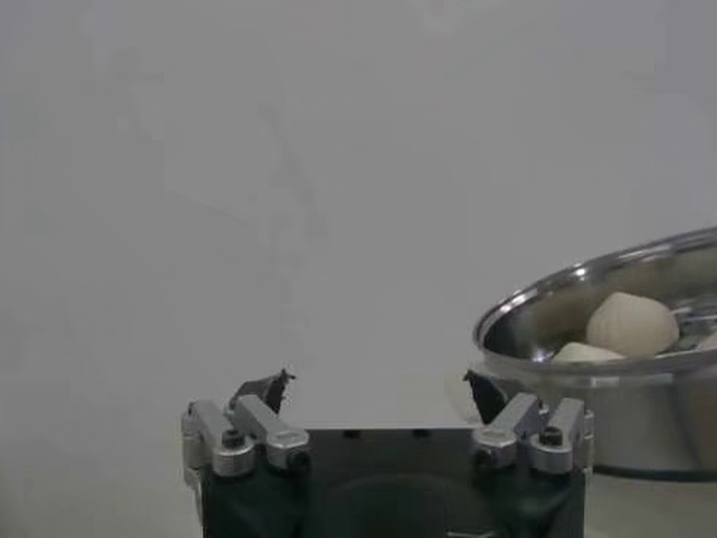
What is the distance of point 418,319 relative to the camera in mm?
672

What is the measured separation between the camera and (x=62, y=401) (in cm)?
62.9

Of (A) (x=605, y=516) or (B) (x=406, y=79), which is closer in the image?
(A) (x=605, y=516)

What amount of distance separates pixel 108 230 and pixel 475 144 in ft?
1.64

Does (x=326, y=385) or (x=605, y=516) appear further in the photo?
(x=326, y=385)

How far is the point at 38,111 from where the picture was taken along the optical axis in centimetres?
60.0

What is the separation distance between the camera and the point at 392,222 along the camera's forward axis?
0.66 m

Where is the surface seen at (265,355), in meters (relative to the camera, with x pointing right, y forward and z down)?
(-0.128, 0.657, 0.119)

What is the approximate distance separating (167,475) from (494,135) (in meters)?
0.65

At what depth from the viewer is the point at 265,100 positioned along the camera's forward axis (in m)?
0.63

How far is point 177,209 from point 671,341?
0.57 metres

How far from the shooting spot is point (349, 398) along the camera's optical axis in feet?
2.21

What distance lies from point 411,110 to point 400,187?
10.3 cm

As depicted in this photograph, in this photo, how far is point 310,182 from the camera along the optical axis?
64.1 centimetres

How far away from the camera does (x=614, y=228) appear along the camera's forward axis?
668 millimetres

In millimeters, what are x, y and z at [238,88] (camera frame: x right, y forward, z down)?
(-156, 622, -234)

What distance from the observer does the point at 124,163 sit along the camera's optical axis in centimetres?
61.6

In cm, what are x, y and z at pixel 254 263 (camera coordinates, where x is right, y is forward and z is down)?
(-13.9, 64.3, -0.7)

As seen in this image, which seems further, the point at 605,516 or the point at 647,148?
the point at 647,148

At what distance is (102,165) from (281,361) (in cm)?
34.6

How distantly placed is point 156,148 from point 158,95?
6.7cm
